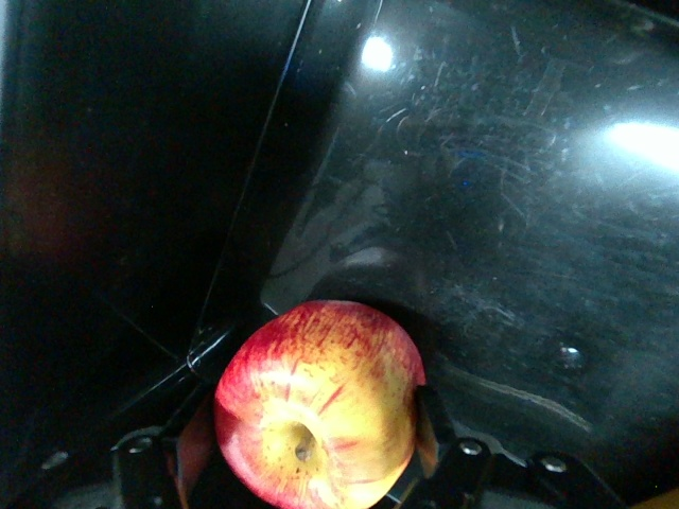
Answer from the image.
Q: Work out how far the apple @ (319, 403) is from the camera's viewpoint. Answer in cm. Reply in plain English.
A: From the lens, the apple @ (319, 403) is about 12.2 centimeters away.
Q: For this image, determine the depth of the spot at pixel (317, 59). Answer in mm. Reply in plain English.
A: The camera is separated from the spot at pixel (317, 59) by 157 millimeters.
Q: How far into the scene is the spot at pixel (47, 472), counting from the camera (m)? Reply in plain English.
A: The spot at pixel (47, 472) sits 0.097 meters from the camera.
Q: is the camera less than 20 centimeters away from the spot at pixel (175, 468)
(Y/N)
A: Y
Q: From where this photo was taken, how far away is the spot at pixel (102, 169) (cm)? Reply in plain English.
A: From where the picture was taken, the spot at pixel (102, 169) is about 10.8 centimeters away.
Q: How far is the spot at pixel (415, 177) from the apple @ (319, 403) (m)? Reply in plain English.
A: The estimated distance from the apple @ (319, 403) to the spot at pixel (415, 177) is 0.089 meters.
